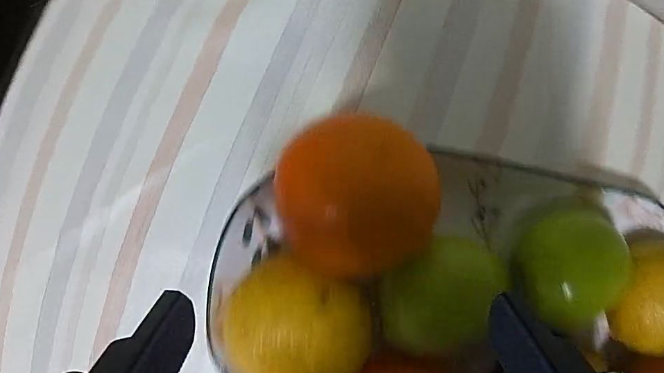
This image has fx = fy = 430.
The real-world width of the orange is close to 6 cm.
